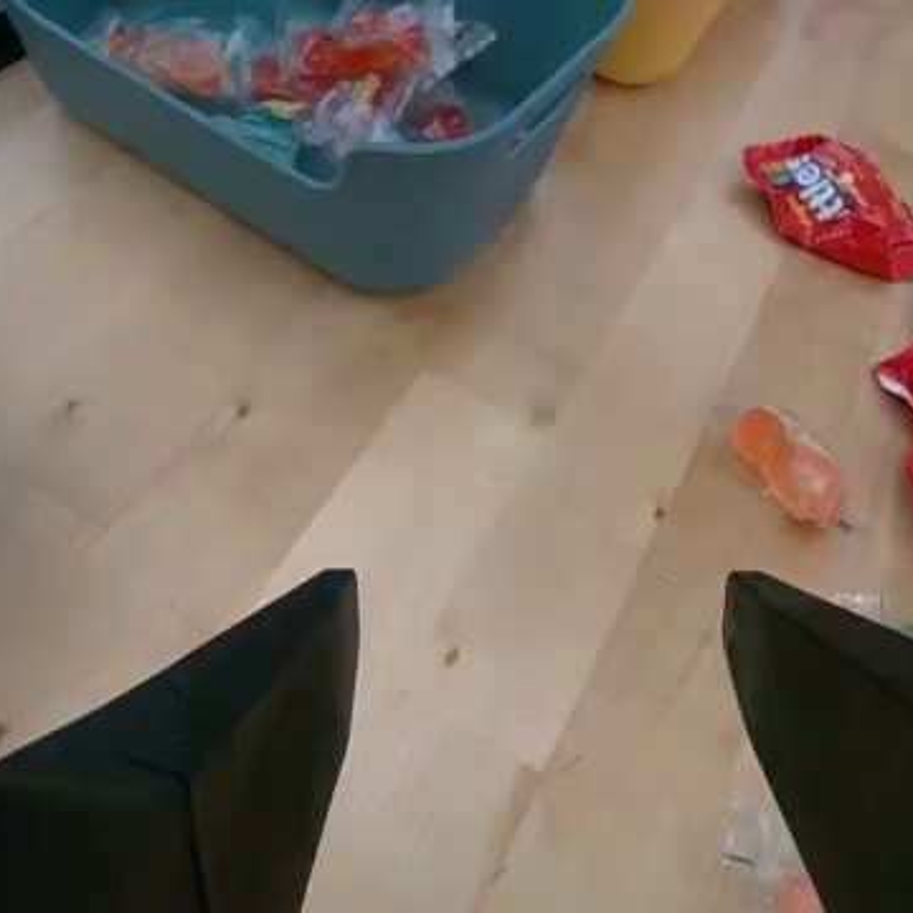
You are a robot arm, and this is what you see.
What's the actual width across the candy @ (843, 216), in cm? 4.7 cm.
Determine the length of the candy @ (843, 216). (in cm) 7.7 cm.
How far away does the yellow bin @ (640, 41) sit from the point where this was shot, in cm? 35.3 cm.
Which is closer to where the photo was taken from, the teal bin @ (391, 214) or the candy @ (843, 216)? The teal bin.
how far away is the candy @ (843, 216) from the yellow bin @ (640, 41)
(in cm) 11.5 cm.
